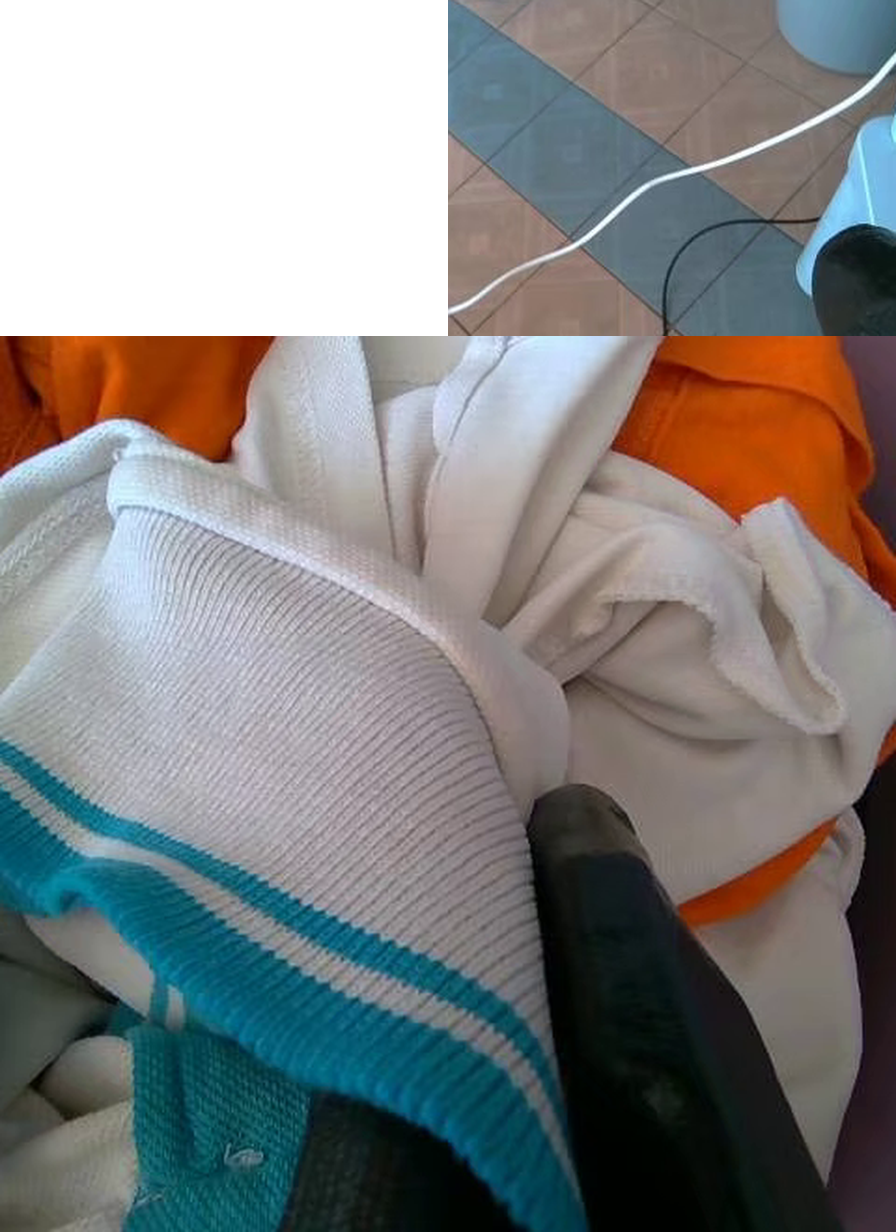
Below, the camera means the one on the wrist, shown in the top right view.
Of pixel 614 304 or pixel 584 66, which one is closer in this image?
pixel 614 304

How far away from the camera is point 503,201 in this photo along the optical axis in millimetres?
924

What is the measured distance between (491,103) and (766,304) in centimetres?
52.9

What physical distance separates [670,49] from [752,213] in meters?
0.307

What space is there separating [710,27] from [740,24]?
0.150 ft

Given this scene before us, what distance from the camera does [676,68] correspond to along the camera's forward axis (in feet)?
3.322

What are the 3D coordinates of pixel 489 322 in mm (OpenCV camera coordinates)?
(-252, 213, 840)

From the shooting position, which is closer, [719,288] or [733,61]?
[719,288]

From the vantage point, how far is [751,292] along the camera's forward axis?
32.92 inches

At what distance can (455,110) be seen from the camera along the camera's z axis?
39.70 inches

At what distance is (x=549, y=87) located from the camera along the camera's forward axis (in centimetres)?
101.6

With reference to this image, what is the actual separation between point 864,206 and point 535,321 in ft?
1.552

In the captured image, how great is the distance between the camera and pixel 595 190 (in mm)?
924

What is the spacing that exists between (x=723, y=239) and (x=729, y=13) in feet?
1.267

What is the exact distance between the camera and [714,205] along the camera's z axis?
90.1 cm

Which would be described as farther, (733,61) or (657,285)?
(733,61)

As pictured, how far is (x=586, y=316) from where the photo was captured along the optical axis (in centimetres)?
84.0

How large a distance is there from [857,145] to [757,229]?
1.024 feet

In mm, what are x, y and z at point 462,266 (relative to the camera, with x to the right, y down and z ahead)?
(-301, 141, 878)

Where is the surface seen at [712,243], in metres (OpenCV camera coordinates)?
(0.053, 0.102, 0.874)

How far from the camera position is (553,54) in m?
1.046
